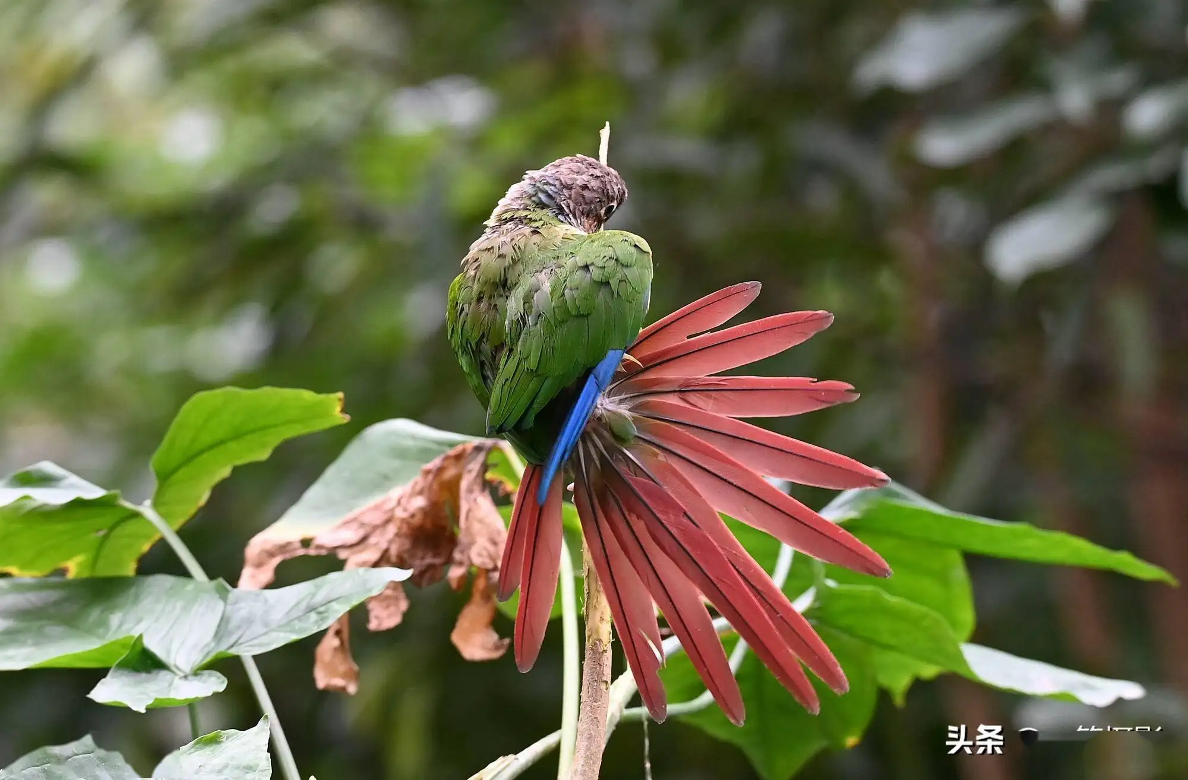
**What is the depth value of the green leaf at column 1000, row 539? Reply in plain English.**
Estimated at 22.3 inches.

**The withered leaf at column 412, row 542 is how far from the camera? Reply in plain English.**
Roughly 22.0 inches from the viewpoint.

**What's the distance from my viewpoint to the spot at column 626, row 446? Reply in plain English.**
18.3 inches or so.

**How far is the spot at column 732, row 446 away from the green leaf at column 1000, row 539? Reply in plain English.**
approx 5.7 inches

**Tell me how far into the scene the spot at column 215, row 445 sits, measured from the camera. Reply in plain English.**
Looks like 22.2 inches.

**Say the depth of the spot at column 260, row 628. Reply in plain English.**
The spot at column 260, row 628 sits about 19.7 inches away.

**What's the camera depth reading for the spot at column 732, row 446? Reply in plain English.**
18.3 inches or so.

